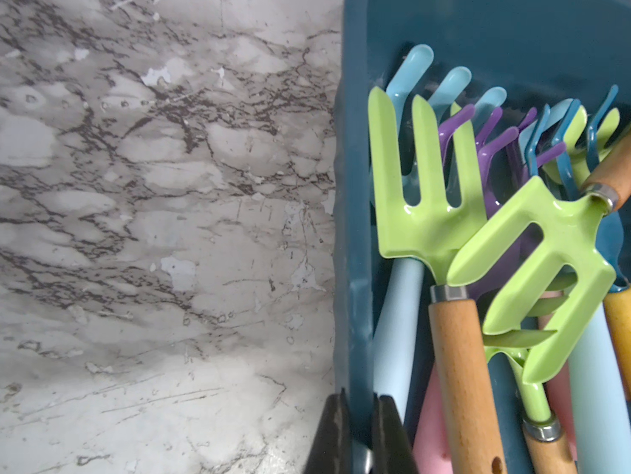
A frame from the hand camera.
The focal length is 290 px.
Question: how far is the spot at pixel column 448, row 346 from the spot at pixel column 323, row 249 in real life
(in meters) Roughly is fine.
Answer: 0.08m

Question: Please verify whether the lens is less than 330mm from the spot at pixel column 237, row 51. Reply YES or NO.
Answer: YES

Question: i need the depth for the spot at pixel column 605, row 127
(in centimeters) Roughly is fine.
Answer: 15cm

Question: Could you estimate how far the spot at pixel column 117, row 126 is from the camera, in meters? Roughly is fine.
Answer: 0.15m

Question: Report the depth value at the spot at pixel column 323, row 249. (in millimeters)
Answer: 160mm

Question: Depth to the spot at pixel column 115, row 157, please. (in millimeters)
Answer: 146mm

